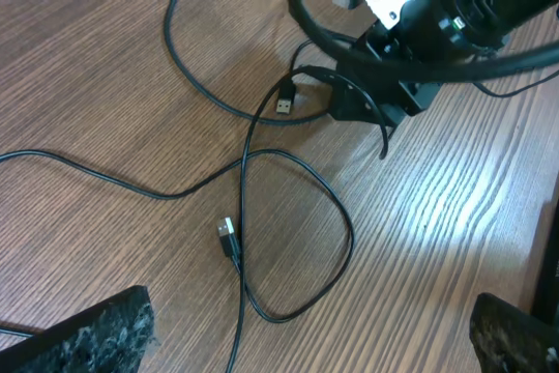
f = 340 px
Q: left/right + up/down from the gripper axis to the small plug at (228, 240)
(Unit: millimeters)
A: left by 64 millimeters / down by 73 millimeters
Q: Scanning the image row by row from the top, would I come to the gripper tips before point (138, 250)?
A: no
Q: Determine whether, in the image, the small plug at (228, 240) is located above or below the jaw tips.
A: above
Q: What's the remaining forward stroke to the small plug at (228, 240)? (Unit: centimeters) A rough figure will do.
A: approx. 13 centimeters
